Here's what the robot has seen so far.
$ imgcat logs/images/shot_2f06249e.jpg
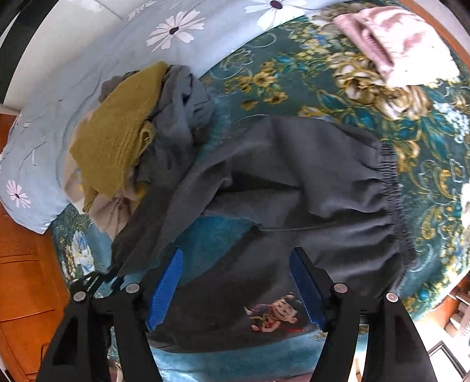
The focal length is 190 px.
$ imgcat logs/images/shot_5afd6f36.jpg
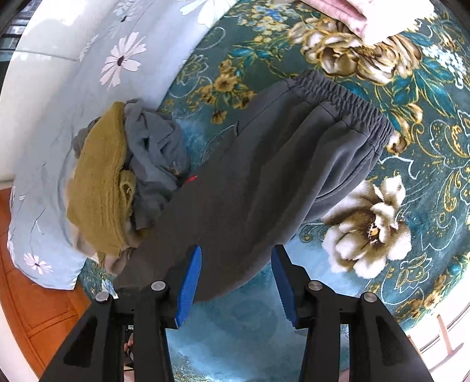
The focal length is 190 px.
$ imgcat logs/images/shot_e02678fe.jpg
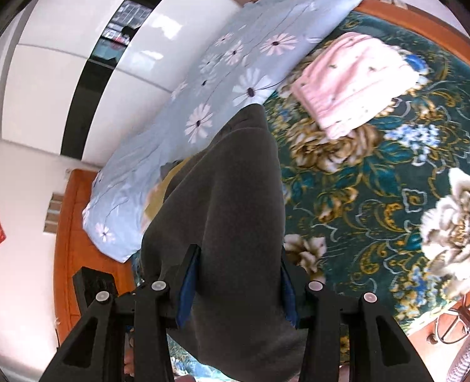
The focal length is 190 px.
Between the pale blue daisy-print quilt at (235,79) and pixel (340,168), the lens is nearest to pixel (340,168).
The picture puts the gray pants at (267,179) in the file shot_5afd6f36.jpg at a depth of 23.3 cm.
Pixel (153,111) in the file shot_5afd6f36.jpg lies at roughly 37.3 cm from the camera.
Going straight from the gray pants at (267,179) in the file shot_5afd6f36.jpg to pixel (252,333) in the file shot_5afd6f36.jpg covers 32.4 cm.
